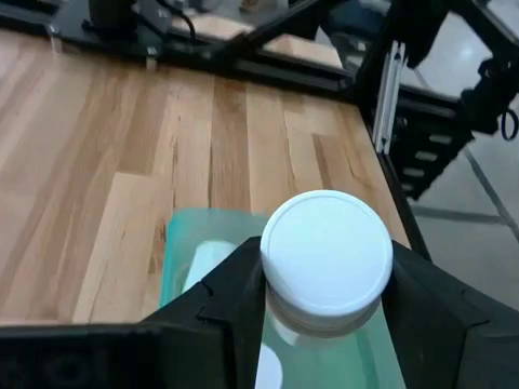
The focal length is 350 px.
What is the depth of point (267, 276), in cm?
9.0
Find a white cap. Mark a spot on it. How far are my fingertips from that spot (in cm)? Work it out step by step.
Where the fingertips would meet: at (327, 258), depth ≈ 11.0 cm
White cap: at (325, 246), depth ≈ 9.1 cm
Ahead = object depth - fingertip depth = 9.1 - 11.0 = -1.9 cm
Right of the fingertips ≈ -0.2 cm
Down from the fingertips ≈ -0.6 cm
Total distance = sqrt(ahead^2 + right^2 + down^2) = sqrt((-1.9)^2 + (-0.2)^2 + (-0.6)^2) = 2.0 cm
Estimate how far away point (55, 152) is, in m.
0.330
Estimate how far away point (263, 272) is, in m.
0.090
